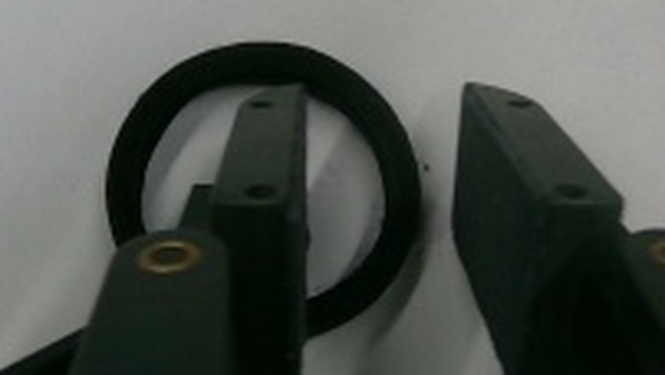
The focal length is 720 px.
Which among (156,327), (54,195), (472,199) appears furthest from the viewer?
(54,195)

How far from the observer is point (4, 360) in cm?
10.5

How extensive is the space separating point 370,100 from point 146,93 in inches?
1.41

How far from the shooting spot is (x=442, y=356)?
0.104m

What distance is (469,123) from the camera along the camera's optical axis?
95mm

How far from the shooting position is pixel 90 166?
4.56 inches

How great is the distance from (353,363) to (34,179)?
59 millimetres

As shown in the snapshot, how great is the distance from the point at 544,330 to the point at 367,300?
0.032 m

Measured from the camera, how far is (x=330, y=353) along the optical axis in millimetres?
105

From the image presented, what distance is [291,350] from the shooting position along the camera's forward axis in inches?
2.94

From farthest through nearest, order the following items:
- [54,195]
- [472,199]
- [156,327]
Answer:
[54,195] → [472,199] → [156,327]

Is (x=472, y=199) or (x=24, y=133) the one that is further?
(x=24, y=133)

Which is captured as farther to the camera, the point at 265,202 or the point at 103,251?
the point at 103,251

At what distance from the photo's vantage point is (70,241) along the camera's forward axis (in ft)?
0.366

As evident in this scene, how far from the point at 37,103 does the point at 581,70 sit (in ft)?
0.301

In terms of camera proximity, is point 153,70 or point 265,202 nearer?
point 265,202

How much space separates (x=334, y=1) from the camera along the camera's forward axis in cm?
12.6

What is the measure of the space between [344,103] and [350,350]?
1.50 inches

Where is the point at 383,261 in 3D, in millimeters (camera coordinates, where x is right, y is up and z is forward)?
(7, -11, 104)

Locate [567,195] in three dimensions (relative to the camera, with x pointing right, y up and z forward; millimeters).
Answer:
(25, -1, 75)

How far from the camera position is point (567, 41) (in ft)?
0.399

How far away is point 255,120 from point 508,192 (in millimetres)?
33

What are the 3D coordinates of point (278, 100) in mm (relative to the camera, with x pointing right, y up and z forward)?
(-7, 12, 97)
